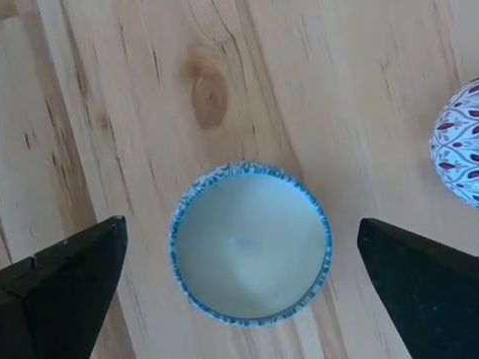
The distance from the fingertips to the tealight cup near (x=249, y=242) is 0.7 inches.
